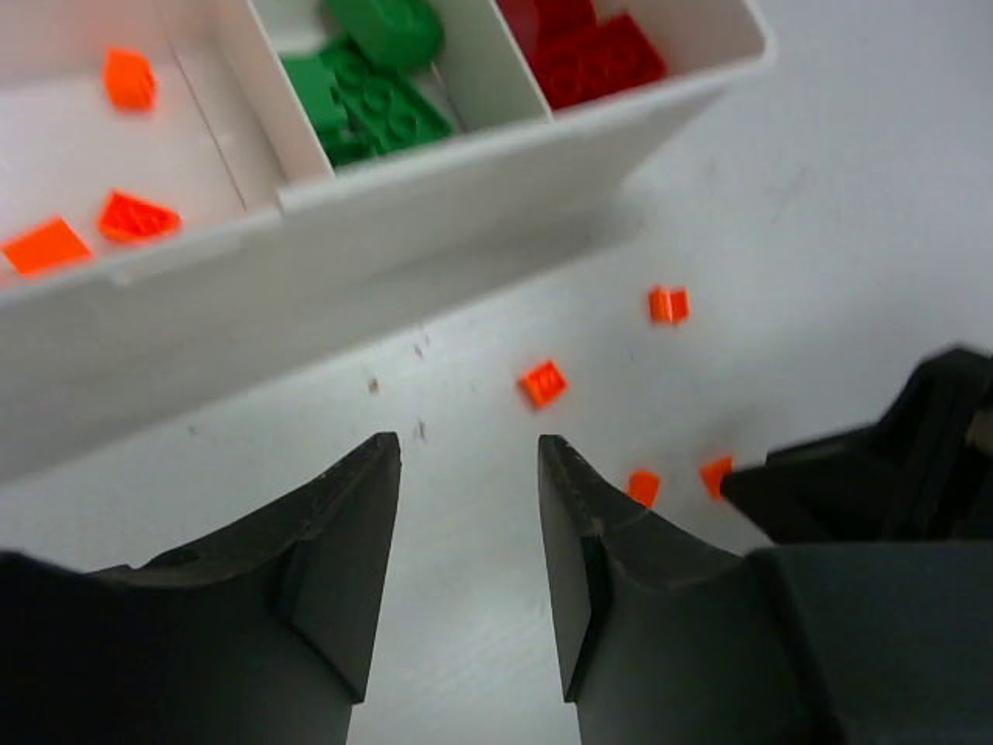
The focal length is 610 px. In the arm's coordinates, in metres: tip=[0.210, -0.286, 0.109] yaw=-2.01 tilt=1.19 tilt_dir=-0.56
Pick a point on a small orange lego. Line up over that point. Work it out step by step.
Small orange lego: at (543, 384)
Where the gripper would land: (413, 490)
Gap right in the image ≈ 0.054 m
Gap up in the image ≈ 0.047 m
Image right, in the arm's axes = (cos(yaw), sin(yaw)) = (cos(-2.01), sin(-2.01)) = (-0.425, -0.905)
Image up, in the arm's axes = (-sin(yaw), cos(yaw)) = (0.905, -0.425)
Move = gap right * image right + gap up * image up = 0.054 * (-0.425, -0.905) + 0.047 * (0.905, -0.425) = (0.020, -0.069) m
Target = tip + move = (0.210, -0.286) + (0.020, -0.069) = (0.230, -0.355) m
Distance to move = sqrt(0.020^2 + (-0.069)^2) = 0.072 m
Lined up already (within 0.02 m)? 0.072 >= 0.02, so no
